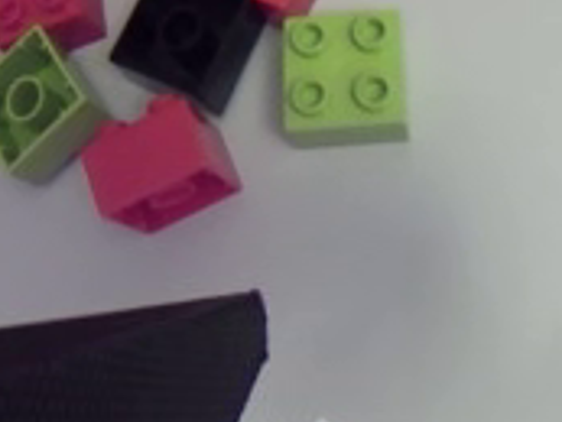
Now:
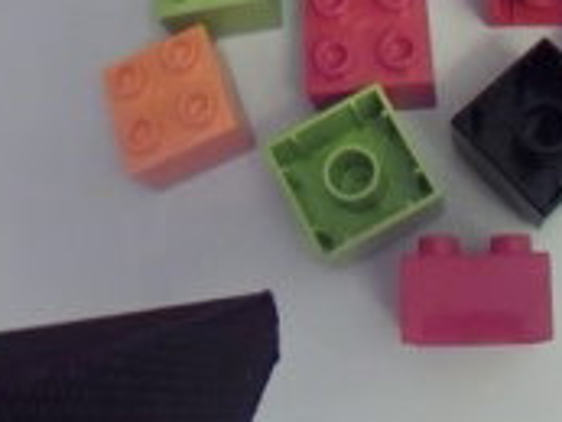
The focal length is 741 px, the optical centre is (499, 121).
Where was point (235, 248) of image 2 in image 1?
out of view
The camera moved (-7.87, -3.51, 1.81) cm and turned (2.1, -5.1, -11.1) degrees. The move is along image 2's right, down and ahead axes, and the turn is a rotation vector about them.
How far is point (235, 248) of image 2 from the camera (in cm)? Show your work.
In image 1: out of view, so can't triangulate
Depth by eye ≈ 18.3 cm
